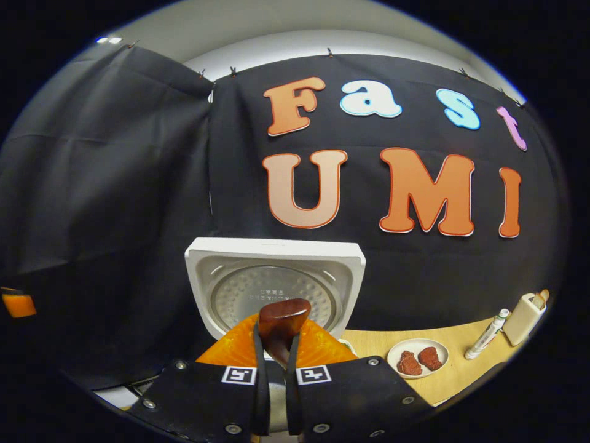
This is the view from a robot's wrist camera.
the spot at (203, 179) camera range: 0.82 m
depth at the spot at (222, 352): 0.08 m
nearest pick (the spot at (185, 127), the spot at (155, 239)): the spot at (155, 239)
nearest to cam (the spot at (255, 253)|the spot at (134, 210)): the spot at (255, 253)
